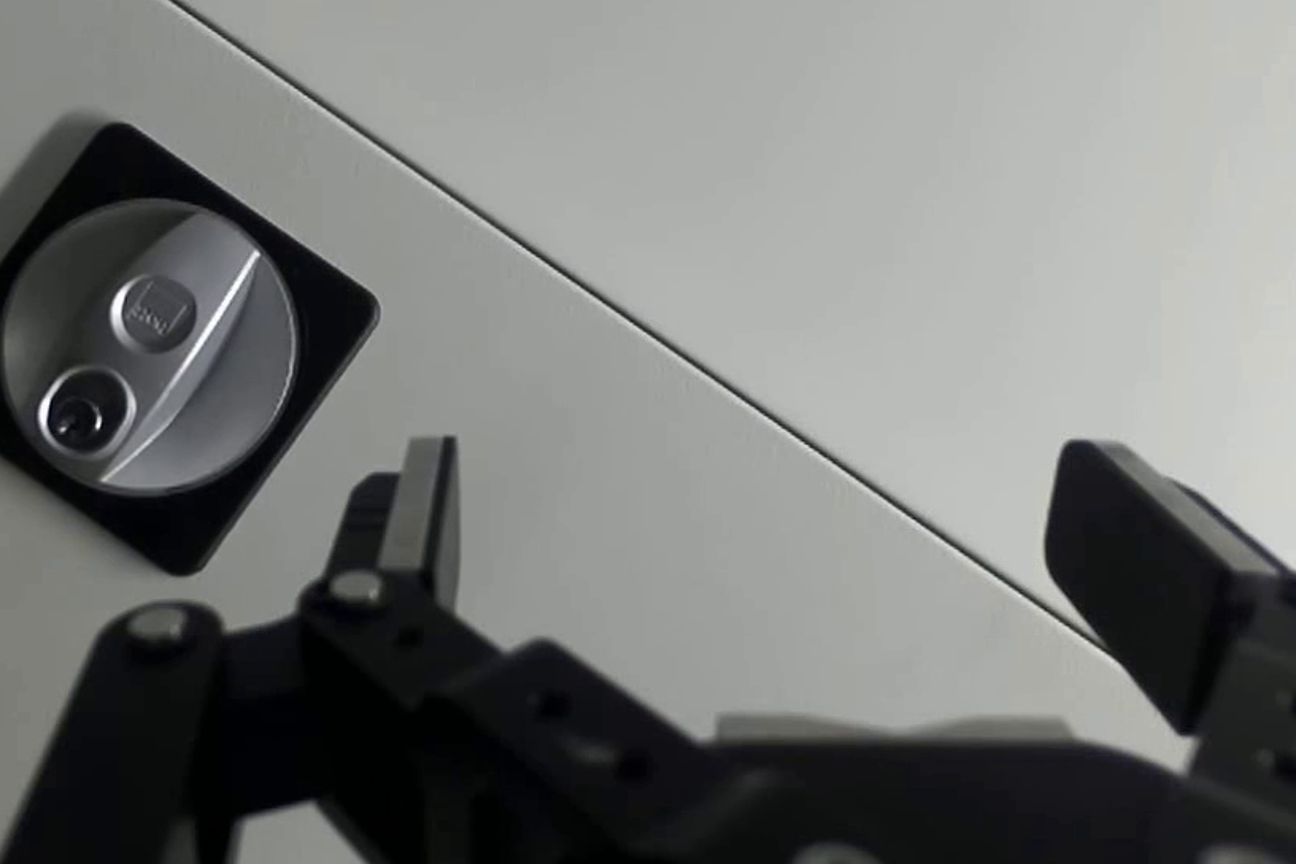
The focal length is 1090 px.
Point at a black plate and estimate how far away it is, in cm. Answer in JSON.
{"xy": [321, 304], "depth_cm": 29.0}
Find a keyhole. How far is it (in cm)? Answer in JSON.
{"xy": [84, 416], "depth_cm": 27.1}
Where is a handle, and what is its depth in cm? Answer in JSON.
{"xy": [154, 347], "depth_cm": 27.5}
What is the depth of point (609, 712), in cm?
8.8
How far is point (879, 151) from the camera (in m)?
0.321
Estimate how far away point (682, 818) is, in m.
0.076
